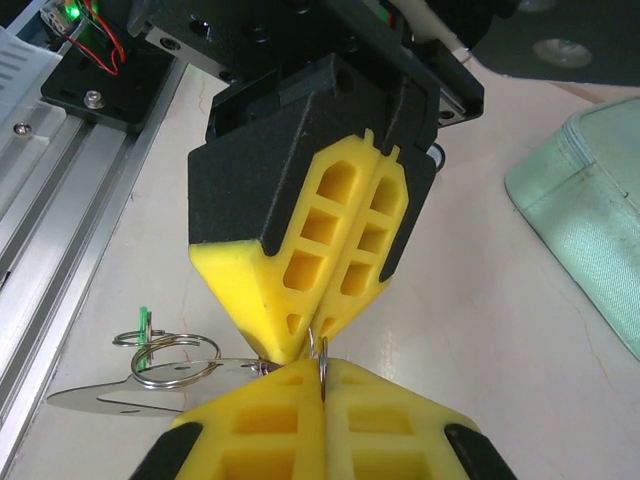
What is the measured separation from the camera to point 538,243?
0.401 metres

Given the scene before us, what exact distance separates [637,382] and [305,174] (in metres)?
0.423

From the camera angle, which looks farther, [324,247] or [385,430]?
[324,247]

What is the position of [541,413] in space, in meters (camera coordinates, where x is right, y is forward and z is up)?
(0.172, 0.300, -0.134)

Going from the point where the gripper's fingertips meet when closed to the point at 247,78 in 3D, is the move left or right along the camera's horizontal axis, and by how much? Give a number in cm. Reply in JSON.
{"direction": "left", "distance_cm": 2.1}

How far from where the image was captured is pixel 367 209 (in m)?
0.104

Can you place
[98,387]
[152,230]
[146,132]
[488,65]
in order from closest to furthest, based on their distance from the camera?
[488,65] → [98,387] → [152,230] → [146,132]

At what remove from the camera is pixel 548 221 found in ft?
1.283

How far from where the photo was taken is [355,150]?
0.094m

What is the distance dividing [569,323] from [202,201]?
1.237ft

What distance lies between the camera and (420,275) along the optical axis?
0.325 m

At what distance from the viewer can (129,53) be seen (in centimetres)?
30.6

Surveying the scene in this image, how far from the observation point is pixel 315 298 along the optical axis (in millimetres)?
99

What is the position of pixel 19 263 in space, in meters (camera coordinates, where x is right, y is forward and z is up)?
(-0.171, 0.222, -0.013)

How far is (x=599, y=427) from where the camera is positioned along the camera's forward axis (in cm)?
31.4

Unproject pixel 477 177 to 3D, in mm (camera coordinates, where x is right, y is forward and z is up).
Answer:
(171, 420, 67)

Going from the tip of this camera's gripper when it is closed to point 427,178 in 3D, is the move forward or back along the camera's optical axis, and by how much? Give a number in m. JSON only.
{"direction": "forward", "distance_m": 0.023}

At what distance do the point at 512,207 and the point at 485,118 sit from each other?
13.6cm

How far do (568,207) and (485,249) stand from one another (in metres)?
0.093

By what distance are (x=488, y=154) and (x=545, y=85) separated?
0.261 m

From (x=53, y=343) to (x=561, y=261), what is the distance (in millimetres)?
430

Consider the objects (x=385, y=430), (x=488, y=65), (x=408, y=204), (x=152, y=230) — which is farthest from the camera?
(x=152, y=230)

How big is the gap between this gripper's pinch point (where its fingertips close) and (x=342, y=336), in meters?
0.182

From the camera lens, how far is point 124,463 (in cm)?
19.5

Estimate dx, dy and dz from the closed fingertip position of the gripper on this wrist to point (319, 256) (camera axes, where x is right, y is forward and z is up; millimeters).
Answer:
(-1, 2, 30)

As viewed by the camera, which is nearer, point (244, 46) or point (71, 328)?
point (244, 46)

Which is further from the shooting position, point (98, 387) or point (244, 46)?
point (98, 387)
